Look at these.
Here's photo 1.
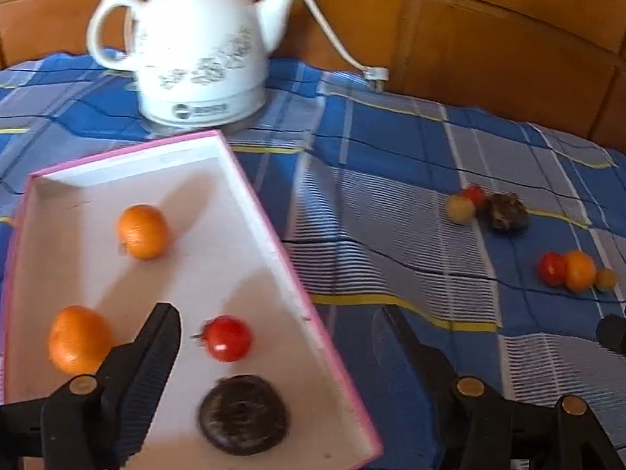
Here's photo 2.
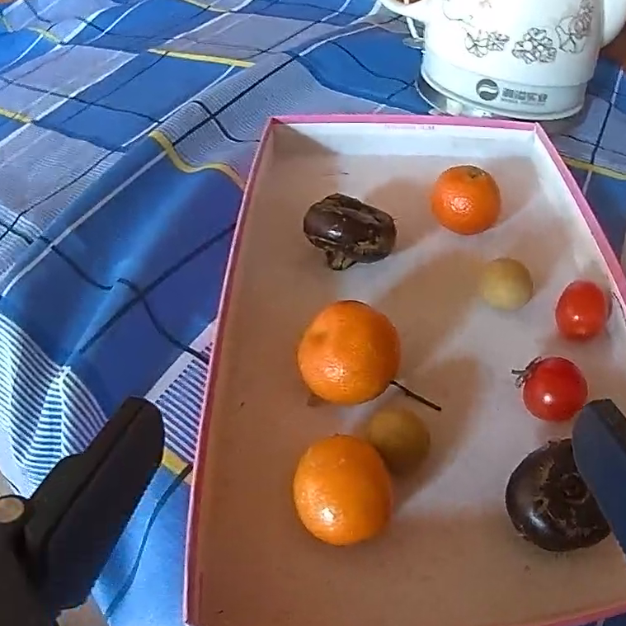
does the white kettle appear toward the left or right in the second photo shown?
Right
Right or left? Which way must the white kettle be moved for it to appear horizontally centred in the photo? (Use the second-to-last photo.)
Right
